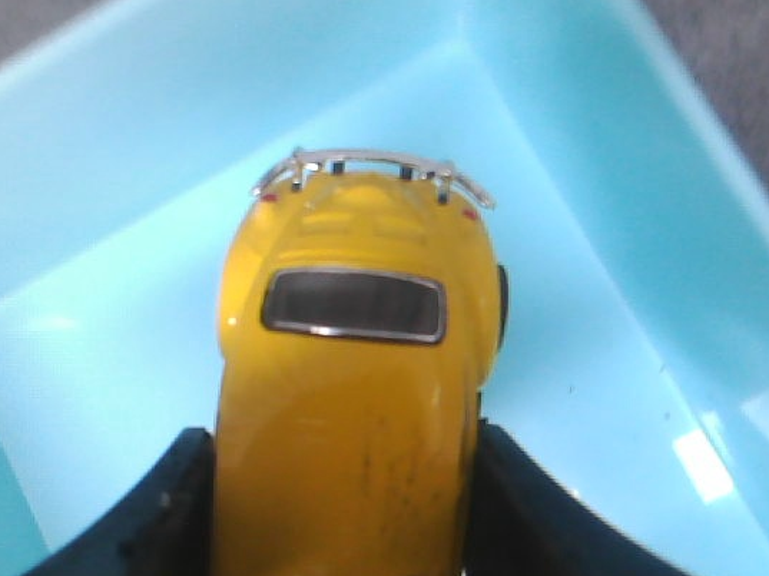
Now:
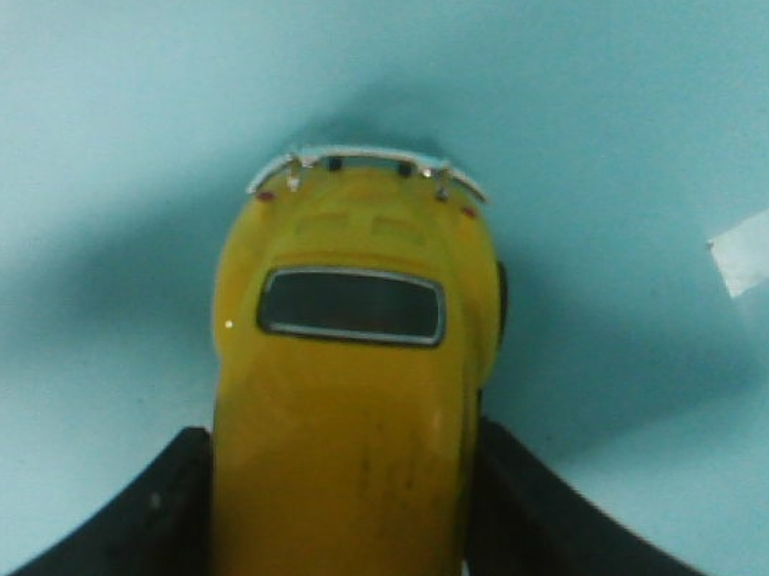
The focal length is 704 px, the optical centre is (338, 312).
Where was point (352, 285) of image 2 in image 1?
moved
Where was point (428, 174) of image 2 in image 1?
moved
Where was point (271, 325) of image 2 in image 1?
moved
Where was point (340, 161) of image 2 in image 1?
moved
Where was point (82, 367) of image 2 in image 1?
hidden
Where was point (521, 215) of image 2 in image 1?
hidden
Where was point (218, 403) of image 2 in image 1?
moved
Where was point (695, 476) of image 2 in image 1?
hidden
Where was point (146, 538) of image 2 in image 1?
on the gripper
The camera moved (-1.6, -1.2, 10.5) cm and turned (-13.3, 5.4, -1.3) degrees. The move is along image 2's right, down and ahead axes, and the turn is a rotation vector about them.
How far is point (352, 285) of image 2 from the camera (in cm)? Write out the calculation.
In image 1: it moved, so can't triangulate
Depth ~ 9.9 cm
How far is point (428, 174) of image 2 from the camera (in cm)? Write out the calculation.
In image 1: it moved, so can't triangulate
Depth ~ 11.7 cm
